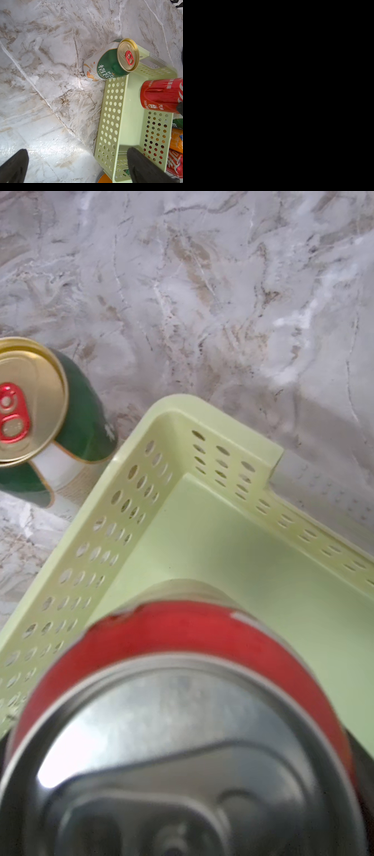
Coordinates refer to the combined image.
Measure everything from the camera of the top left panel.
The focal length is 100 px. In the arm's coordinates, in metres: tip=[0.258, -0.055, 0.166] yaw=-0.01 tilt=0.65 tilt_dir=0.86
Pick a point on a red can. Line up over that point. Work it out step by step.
Red can: at (179, 93)
Where the gripper would land: (47, 120)
Gap right in the picture ~ 0.182 m
Gap up in the picture ~ 0.054 m
Picture right, in the arm's axes = (cos(yaw), sin(yaw)) = (cos(-0.01), sin(-0.01)) = (1.000, -0.010)
Picture up, in the arm's axes = (-sin(yaw), cos(yaw)) = (0.010, 1.000)
Move = gap right * picture right + gap up * picture up = 0.182 * (1.000, -0.010) + 0.054 * (0.010, 1.000) = (0.183, 0.052) m
Goal = tip + move = (0.258, -0.055) + (0.183, 0.052) = (0.441, -0.003) m
Distance to move = sqrt(0.183**2 + 0.052**2) = 0.190 m
Lined up before the move (within 0.02 m)? 0.190 >= 0.02, so no
